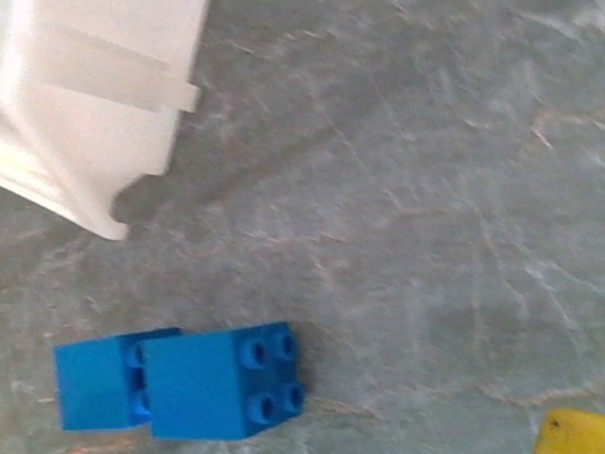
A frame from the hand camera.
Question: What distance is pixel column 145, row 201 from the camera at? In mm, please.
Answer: around 231 millimeters

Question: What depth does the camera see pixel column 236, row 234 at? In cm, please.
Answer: around 20.5 centimeters

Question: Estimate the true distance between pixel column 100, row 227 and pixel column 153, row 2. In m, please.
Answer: around 0.080 meters

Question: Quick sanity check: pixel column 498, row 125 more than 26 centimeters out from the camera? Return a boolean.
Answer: false

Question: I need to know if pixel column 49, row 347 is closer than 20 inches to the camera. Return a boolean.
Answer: true

